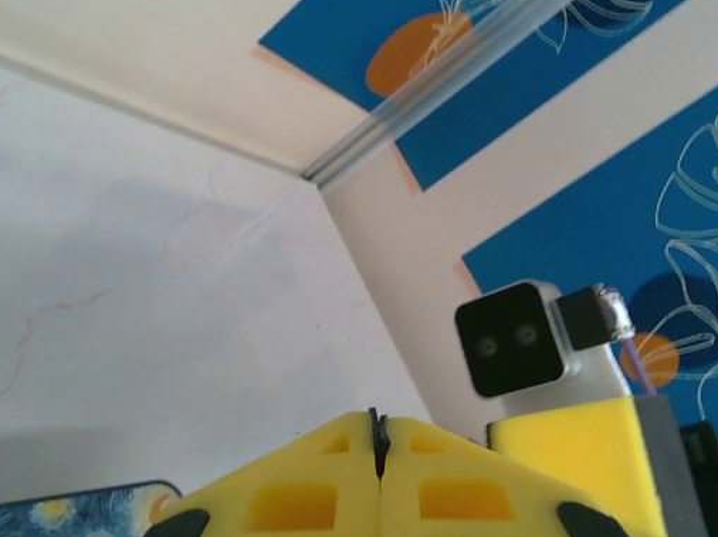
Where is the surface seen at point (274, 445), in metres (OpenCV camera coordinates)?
(-0.070, 0.147, 0.473)

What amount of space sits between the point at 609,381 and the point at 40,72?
0.530 m

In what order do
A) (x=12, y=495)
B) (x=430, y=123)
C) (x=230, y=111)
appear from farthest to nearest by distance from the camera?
(x=430, y=123) → (x=230, y=111) → (x=12, y=495)

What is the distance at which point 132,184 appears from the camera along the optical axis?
1.689 ft

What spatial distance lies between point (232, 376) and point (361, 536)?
43.7 cm

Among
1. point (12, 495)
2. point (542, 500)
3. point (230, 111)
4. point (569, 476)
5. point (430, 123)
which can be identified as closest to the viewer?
point (542, 500)

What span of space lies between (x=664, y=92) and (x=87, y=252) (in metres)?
0.653

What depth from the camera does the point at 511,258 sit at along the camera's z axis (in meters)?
0.738

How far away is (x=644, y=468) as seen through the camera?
5.11 inches

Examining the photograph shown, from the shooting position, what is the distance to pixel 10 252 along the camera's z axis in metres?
0.378

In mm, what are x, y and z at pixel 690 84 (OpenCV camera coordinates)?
(396, -220, 640)

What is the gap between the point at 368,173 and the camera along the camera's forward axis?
0.867 meters

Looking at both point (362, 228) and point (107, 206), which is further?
point (362, 228)

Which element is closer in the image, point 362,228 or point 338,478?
point 338,478

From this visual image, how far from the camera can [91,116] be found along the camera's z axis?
1.717 feet

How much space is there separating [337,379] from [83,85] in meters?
0.389

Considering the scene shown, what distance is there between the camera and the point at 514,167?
747mm

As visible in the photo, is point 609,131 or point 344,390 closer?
point 344,390

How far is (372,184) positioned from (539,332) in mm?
661

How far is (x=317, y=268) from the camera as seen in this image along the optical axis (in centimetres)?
70.4

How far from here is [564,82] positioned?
0.720 meters

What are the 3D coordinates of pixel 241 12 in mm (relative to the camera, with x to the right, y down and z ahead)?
(-121, -265, 562)

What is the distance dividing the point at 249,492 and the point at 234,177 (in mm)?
631
